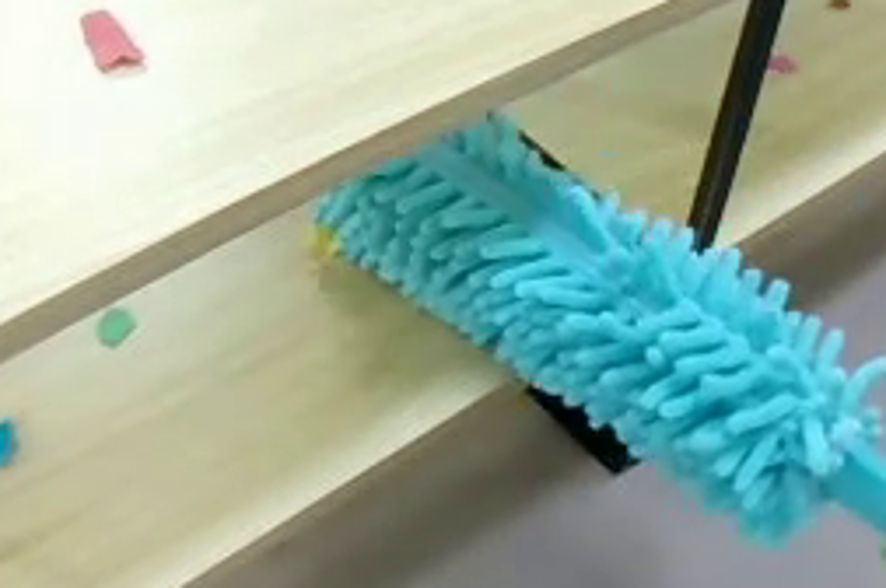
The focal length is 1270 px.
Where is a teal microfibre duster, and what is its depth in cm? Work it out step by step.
Pixel: (667, 341)
Endpoints: (598, 421), (717, 248)
Apparent size = sqrt((717 - 598)**2 + (421 - 248)**2) = 210 px
Actual size ~ 8.1 cm
Depth = focal length * actual size / apparent size = 1270 * 8.1 / 210 = 49.0 cm
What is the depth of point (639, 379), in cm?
46.6
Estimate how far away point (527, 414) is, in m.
0.737
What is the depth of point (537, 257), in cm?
48.9
